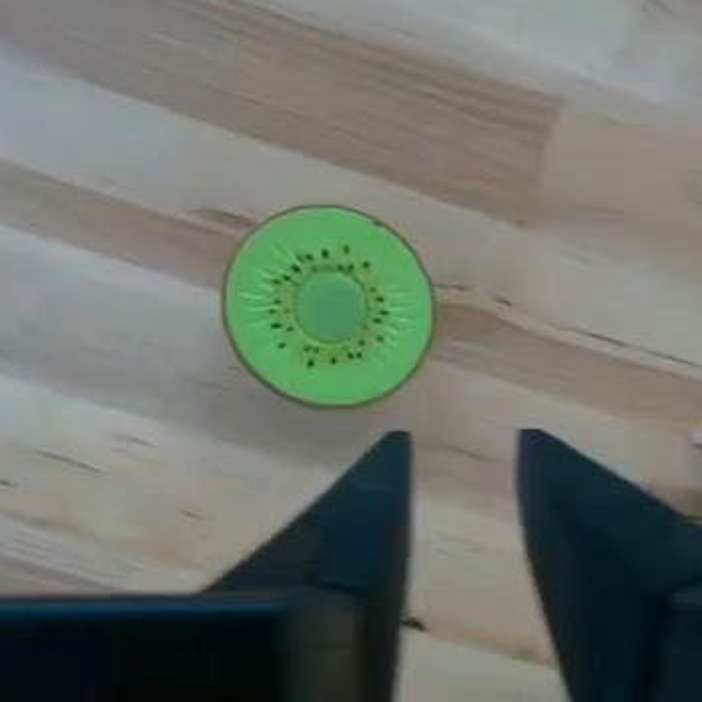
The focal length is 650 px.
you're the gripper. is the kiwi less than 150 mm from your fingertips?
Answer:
yes
